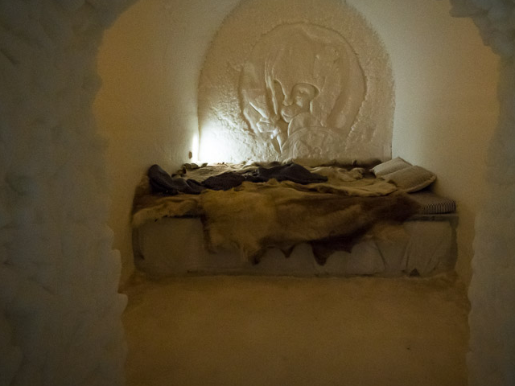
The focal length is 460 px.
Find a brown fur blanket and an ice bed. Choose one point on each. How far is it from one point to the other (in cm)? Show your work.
Brown fur blanket: at (283, 213), depth ≈ 254.9 cm
Ice bed: at (293, 226), depth ≈ 253.7 cm
Offset across the image ≈ 8.6 cm
Depth offset = 254.9 − 253.7 = 1.2 cm
Straight-line distance = √(offset across the image² + depth offset²) = √(8.6² + 1.2²) = 8.7 cm
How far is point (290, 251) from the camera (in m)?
2.535
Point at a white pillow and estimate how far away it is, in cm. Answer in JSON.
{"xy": [404, 174], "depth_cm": 309.7}
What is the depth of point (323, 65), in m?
4.132
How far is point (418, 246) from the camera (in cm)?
258.2
